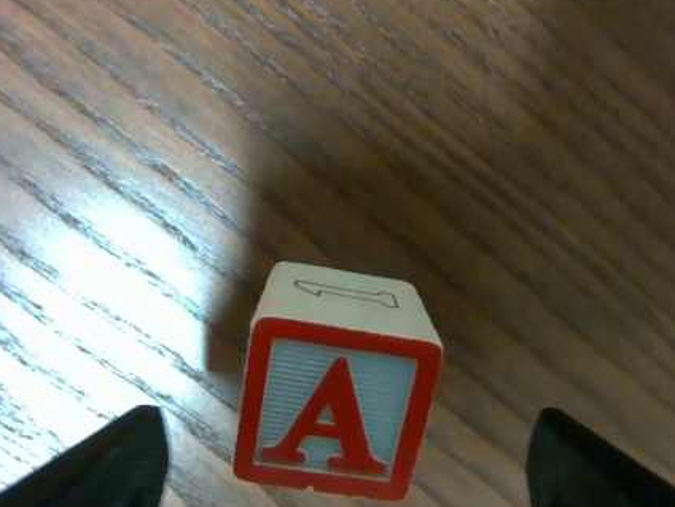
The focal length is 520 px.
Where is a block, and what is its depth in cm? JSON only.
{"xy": [344, 353], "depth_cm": 8.0}
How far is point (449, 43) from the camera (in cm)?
9.8
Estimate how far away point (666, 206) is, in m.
0.107
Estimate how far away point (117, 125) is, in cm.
9.9
